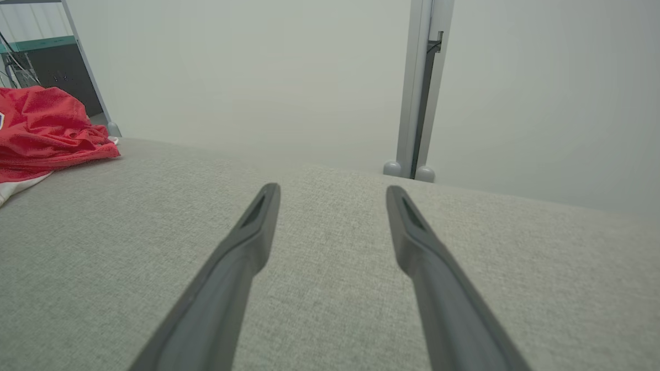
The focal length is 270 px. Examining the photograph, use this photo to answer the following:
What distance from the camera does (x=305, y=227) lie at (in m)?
0.221

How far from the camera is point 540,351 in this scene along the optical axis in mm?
131

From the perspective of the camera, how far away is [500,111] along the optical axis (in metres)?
0.460

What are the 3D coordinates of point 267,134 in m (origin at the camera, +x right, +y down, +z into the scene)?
(-0.160, -0.130, 0.684)

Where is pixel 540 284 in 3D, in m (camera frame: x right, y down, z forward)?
(0.136, 0.064, 0.167)

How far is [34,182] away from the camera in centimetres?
30.0

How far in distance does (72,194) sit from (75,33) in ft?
2.733

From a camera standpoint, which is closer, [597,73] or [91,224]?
[91,224]

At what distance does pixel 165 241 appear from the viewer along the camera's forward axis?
0.210 meters

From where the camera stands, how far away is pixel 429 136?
532 millimetres

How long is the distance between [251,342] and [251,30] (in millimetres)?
606

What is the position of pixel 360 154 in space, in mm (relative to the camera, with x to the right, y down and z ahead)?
(69, -70, 610)

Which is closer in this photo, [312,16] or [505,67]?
[505,67]

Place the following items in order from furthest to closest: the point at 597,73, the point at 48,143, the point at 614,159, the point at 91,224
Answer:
the point at 614,159 > the point at 597,73 > the point at 48,143 > the point at 91,224

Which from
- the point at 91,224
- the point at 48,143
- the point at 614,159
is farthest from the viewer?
the point at 614,159

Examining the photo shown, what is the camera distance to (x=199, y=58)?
652 millimetres

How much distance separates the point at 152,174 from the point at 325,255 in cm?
24.7

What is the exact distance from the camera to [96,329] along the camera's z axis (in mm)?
150

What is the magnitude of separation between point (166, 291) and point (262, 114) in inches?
21.60

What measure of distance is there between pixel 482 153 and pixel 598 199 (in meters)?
0.220

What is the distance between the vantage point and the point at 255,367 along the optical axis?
131mm

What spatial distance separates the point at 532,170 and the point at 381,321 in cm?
49.5

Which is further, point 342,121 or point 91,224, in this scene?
point 342,121
